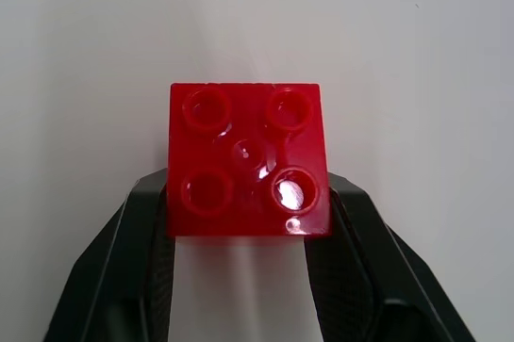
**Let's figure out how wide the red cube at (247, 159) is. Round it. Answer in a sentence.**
I'd put it at 3 cm.

